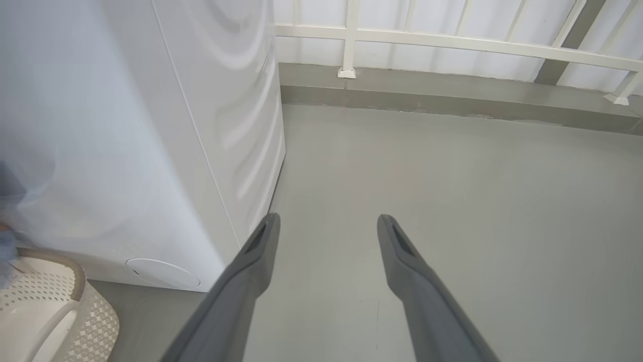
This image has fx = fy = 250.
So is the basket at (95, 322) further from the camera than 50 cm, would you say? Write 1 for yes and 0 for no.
0

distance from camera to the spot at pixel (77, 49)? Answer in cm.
14.5 cm

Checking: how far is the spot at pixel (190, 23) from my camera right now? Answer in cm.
21.5 cm

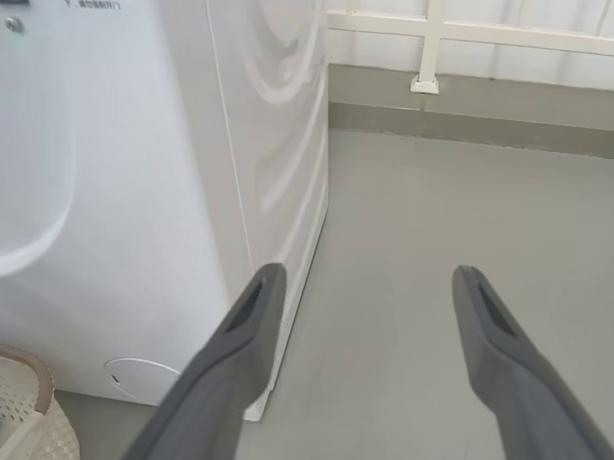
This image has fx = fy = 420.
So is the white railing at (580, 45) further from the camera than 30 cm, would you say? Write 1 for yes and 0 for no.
1

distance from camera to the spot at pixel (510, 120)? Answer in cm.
87.1 cm

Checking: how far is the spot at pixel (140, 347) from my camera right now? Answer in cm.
41.1 cm

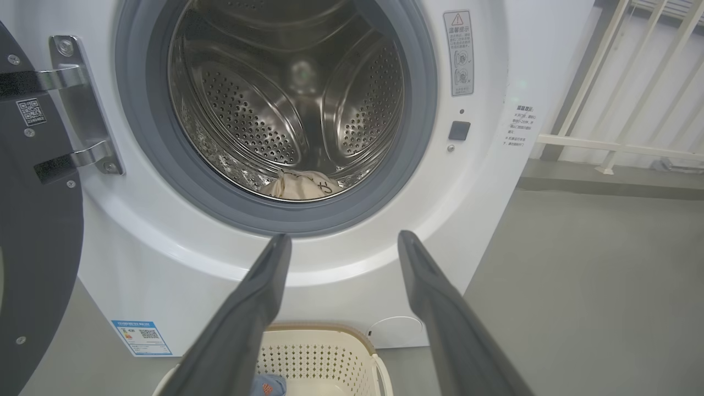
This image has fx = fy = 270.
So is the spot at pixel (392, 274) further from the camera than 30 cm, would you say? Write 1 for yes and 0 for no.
1

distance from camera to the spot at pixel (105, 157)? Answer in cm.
27.6 cm

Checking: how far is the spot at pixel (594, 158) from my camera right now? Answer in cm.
142.5 cm

